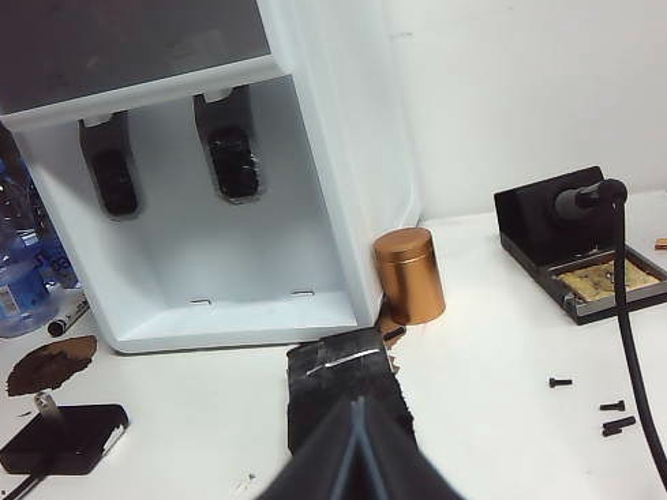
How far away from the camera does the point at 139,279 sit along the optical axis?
554mm

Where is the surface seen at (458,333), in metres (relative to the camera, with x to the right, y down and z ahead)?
(0.092, 0.061, 0.450)

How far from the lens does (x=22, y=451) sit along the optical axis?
1.392 feet

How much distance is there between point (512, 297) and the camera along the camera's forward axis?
47.8 centimetres

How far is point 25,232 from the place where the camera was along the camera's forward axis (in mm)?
695

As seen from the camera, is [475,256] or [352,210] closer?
[352,210]

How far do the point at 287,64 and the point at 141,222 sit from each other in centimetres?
23.1

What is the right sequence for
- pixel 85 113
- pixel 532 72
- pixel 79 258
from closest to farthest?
pixel 85 113
pixel 79 258
pixel 532 72

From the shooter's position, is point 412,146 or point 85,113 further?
point 412,146

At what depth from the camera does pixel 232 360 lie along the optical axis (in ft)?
1.63

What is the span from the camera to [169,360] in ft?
1.72

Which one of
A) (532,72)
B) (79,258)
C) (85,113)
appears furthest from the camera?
(532,72)

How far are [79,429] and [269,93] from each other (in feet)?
0.88

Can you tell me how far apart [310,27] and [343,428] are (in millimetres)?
348

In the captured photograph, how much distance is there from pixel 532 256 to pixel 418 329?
0.11 m

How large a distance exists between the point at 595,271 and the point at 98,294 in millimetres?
399

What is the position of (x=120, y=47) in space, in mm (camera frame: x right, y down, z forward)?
(-135, -129, 399)

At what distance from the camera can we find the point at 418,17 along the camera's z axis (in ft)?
1.93

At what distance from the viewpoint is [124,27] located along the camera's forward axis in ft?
1.29

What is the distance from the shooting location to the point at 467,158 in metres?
0.64

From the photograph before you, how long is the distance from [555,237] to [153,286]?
0.35m

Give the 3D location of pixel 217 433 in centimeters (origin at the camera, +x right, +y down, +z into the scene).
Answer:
(-7.7, 12.2, 41.5)

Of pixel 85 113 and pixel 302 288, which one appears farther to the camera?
pixel 302 288
